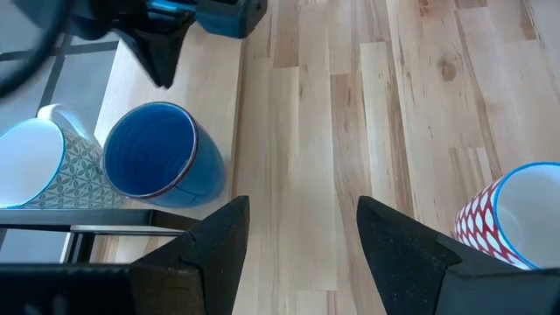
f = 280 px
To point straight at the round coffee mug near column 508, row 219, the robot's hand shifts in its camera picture down.
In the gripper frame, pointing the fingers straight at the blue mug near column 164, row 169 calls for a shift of 133 mm left and 54 mm down.
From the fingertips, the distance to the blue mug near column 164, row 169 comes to 226 mm.
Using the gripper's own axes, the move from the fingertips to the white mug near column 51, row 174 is 207 mm left, 38 mm down and 124 mm forward.
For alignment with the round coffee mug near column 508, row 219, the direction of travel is right.
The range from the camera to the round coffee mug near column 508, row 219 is 293 mm.
